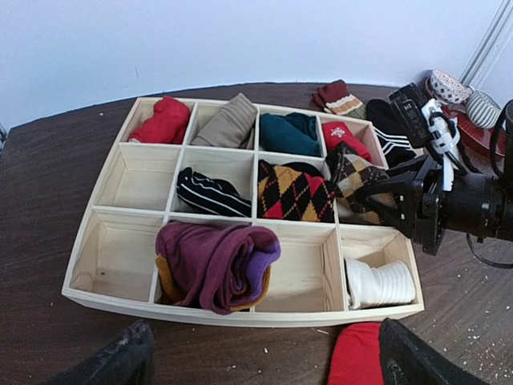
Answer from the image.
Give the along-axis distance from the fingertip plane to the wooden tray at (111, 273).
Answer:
About 12.4 centimeters
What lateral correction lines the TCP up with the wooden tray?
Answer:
Left 16.3 centimeters
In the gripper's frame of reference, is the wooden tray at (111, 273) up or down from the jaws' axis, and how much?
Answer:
Down 8.5 centimeters
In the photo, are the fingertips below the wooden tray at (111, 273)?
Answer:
Yes
